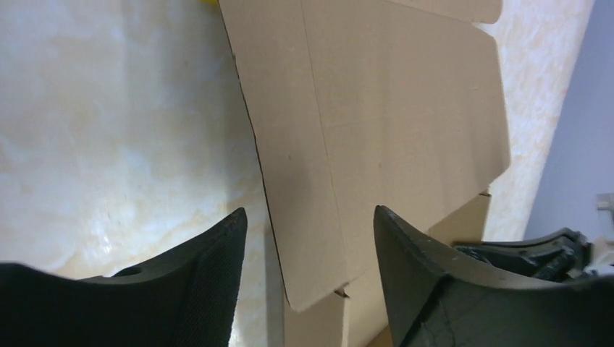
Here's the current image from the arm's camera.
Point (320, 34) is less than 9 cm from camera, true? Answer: No.
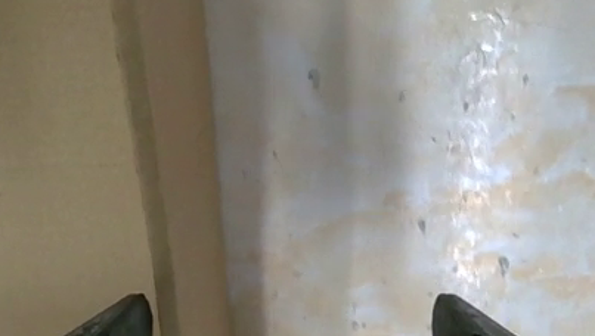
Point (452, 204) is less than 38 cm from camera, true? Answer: Yes.
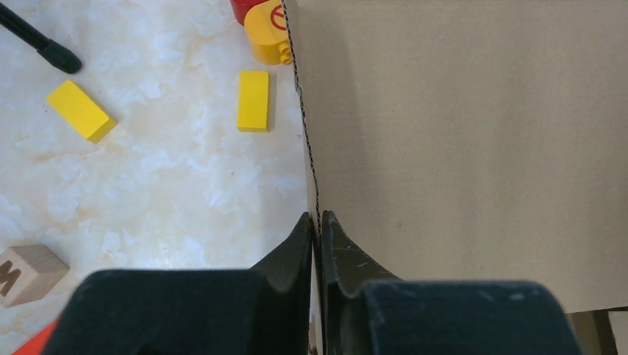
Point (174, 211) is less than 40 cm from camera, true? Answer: Yes.
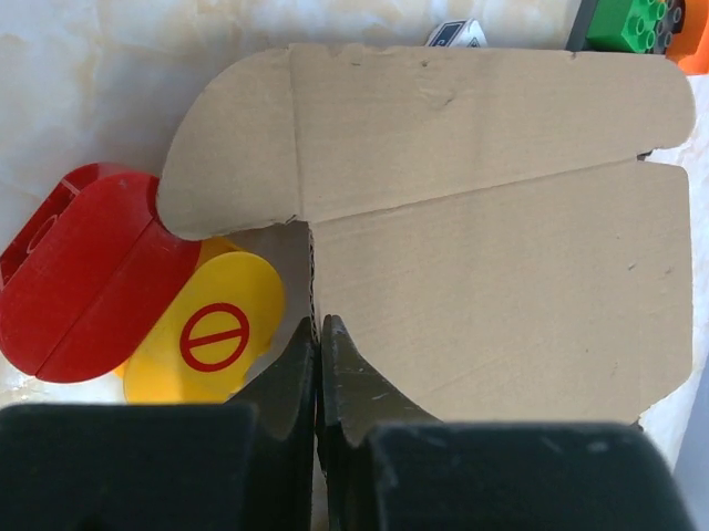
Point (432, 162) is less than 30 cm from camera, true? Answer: Yes.
